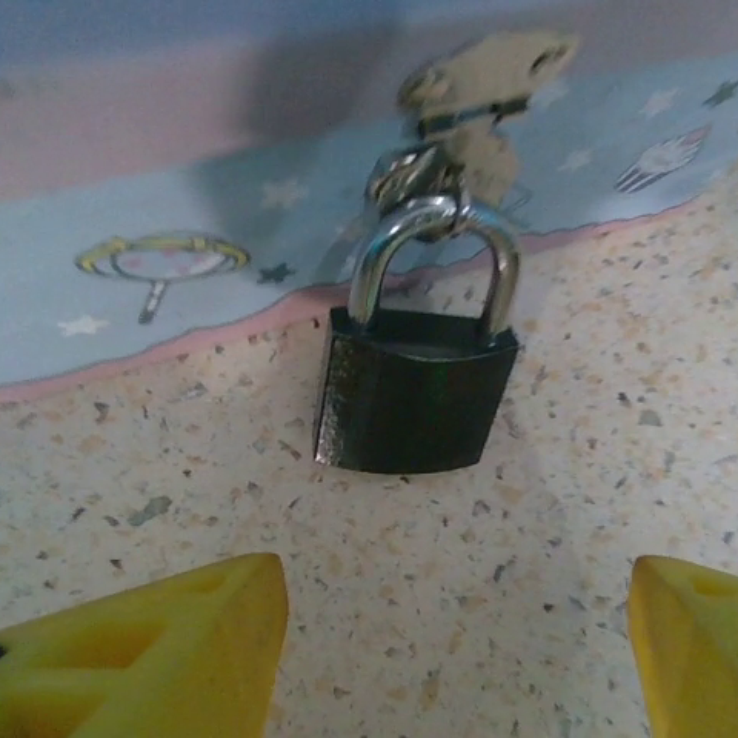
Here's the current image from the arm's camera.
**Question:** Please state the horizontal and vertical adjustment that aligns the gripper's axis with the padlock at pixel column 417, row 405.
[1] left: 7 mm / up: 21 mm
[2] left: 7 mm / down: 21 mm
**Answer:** [1]

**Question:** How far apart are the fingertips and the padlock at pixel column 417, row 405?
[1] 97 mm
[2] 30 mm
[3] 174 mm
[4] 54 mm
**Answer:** [2]

